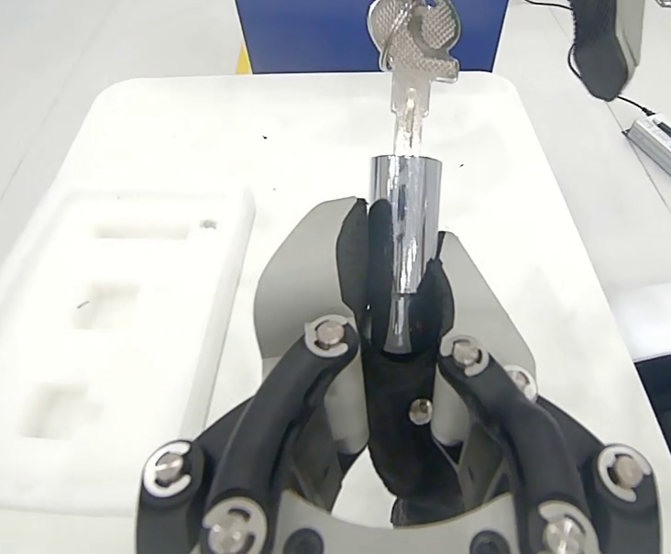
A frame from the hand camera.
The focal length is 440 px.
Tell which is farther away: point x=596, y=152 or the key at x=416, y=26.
point x=596, y=152

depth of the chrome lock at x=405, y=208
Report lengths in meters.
0.109 m

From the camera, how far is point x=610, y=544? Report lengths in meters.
0.059 m

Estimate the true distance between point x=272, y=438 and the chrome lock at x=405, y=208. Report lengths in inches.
2.4 in

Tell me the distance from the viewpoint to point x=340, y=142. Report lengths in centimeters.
55.6 cm

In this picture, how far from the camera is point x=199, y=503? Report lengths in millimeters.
74 mm

